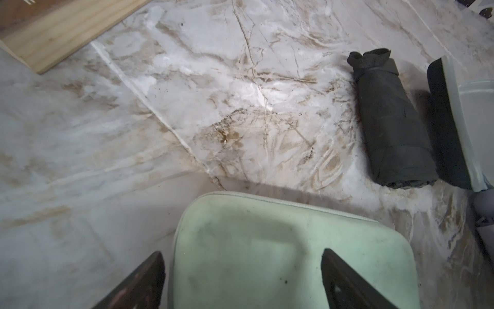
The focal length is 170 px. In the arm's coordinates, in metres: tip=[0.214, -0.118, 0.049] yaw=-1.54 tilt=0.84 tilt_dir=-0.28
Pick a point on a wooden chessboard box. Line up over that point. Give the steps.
Wooden chessboard box: pixel (53, 32)
Where the gripper would land: (244, 258)
Error right in the image ~ -0.130 m
Error up in the image ~ 0.135 m
Image right, in the arm's axes = (cos(yaw), sin(yaw)) = (cos(-1.54), sin(-1.54)) = (0.031, -1.000)
Image up, in the arm's axes = (-sin(yaw), cos(yaw)) = (1.000, 0.031)
Move = error right * image right + error up * image up = -0.130 * (0.031, -1.000) + 0.135 * (1.000, 0.031) = (0.131, 0.134) m
Target = tip + move = (0.214, -0.118) + (0.131, 0.134) = (0.345, 0.016) m
Distance to move = sqrt(0.131**2 + 0.134**2) = 0.187 m
Lined up to begin with (within 0.02 m)? 0.187 >= 0.02, so no
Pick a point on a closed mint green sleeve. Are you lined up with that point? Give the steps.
Closed mint green sleeve: pixel (281, 254)
Where the gripper would land: (244, 258)
Error right in the image ~ 0.020 m
Error up in the image ~ 0.001 m
Image right, in the arm's axes = (cos(yaw), sin(yaw)) = (cos(-1.54), sin(-1.54)) = (0.031, -1.000)
Image up, in the arm's axes = (-sin(yaw), cos(yaw)) = (1.000, 0.031)
Move = error right * image right + error up * image up = 0.020 * (0.031, -1.000) + 0.001 * (1.000, 0.031) = (0.002, -0.020) m
Target = tip + move = (0.214, -0.118) + (0.002, -0.020) = (0.216, -0.138) m
Distance to move = sqrt(0.002**2 + (-0.020)**2) = 0.02010 m
Lined up (within 0.02 m)? 0.02010 >= 0.02, so no
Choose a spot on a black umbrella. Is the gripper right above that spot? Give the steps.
Black umbrella: pixel (387, 125)
Where the gripper would land: (244, 258)
Error right in the image ~ 0.159 m
Error up in the image ~ 0.106 m
Image right, in the arm's axes = (cos(yaw), sin(yaw)) = (cos(-1.54), sin(-1.54)) = (0.031, -1.000)
Image up, in the arm's axes = (-sin(yaw), cos(yaw)) = (1.000, 0.031)
Move = error right * image right + error up * image up = 0.159 * (0.031, -1.000) + 0.106 * (1.000, 0.031) = (0.111, -0.156) m
Target = tip + move = (0.214, -0.118) + (0.111, -0.156) = (0.325, -0.274) m
Distance to move = sqrt(0.111**2 + (-0.156)**2) = 0.191 m
Lined up (within 0.02 m)? 0.191 >= 0.02, so no
